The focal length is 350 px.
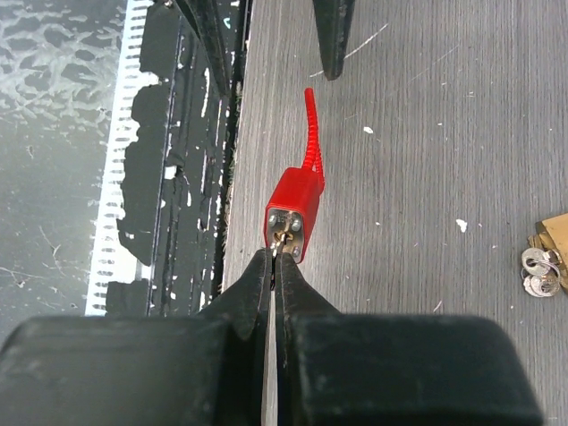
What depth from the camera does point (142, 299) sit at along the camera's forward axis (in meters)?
0.32

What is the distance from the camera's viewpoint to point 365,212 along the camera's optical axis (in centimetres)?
28.8

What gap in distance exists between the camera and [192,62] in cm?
34.3

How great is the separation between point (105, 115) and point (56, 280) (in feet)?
0.56

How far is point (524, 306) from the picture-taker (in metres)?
0.25

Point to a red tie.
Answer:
[292, 208]

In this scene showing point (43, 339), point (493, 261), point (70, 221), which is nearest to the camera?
point (43, 339)

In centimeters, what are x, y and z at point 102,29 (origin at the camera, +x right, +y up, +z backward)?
(-19.4, 19.5, -37.0)

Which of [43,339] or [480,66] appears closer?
[43,339]

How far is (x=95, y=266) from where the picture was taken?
33.2 cm

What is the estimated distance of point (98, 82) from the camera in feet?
1.19

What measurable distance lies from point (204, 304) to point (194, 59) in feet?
0.77

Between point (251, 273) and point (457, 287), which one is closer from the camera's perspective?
point (251, 273)

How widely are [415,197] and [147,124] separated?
25.7 cm

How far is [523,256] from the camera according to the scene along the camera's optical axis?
0.822 feet

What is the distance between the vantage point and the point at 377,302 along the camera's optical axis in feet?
0.91

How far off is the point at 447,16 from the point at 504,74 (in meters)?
0.07

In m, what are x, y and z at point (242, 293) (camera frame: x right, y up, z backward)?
(-0.011, -0.022, -0.096)
